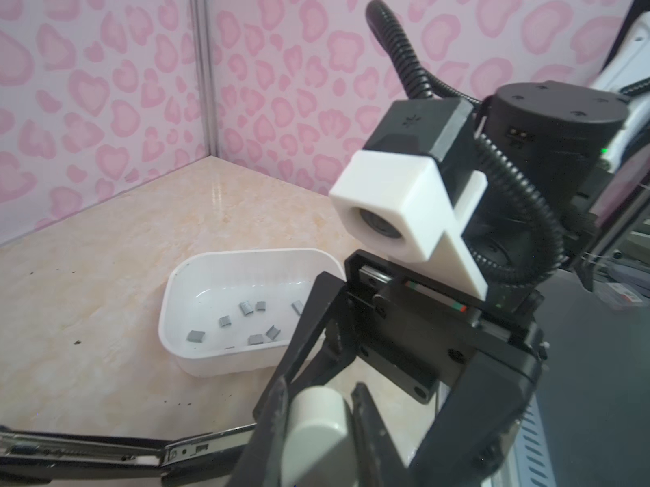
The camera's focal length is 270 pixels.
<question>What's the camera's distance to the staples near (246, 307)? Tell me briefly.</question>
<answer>Maybe 41.5 cm.</answer>
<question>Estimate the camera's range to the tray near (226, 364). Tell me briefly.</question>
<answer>Depth: 31.5 cm.</answer>
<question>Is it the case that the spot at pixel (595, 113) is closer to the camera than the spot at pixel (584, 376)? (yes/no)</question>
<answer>yes</answer>
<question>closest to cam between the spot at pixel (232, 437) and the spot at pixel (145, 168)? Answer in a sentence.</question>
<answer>That would be the spot at pixel (232, 437).</answer>
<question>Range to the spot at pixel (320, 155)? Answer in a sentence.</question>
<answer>I'd estimate 76.3 cm.</answer>
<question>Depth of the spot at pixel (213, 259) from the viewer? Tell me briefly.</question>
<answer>Maybe 41.0 cm.</answer>
